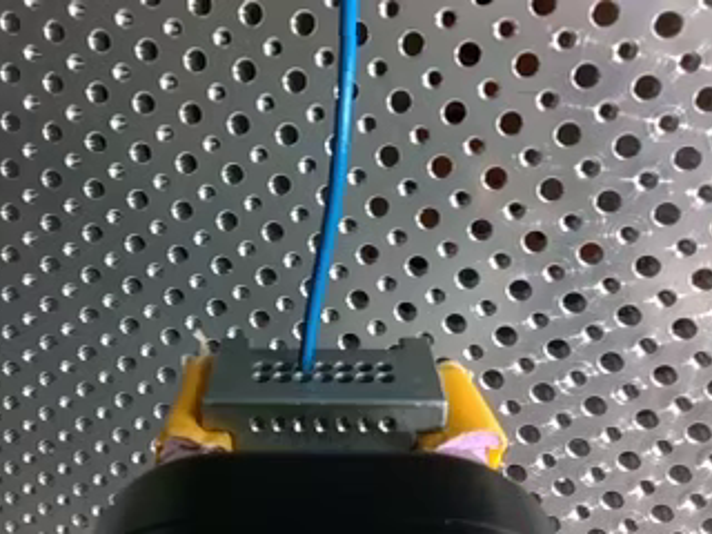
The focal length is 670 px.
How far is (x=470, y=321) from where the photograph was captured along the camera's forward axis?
272mm

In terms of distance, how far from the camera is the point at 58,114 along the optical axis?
27.4cm

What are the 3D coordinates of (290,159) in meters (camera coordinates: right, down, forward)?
(-0.026, -0.042, 0.264)

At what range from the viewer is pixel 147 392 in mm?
312

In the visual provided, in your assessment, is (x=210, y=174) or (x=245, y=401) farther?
(x=210, y=174)

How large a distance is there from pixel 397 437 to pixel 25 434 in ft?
0.932

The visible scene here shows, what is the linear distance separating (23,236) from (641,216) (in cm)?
25.7

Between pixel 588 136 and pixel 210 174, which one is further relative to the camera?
pixel 210 174

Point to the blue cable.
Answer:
[337, 190]

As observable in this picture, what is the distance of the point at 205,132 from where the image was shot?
0.872ft

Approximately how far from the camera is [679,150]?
0.240m

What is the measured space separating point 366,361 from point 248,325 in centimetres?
17.2

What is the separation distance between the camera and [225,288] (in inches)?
11.27

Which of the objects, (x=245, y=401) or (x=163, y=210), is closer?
(x=245, y=401)

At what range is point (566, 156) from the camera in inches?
9.70

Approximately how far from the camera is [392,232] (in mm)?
268

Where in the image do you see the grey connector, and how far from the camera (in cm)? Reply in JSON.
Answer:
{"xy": [323, 386], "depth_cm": 11.9}

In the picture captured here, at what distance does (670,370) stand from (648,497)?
2.29 inches

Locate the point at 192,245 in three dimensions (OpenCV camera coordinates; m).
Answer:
(-0.070, -0.009, 0.283)
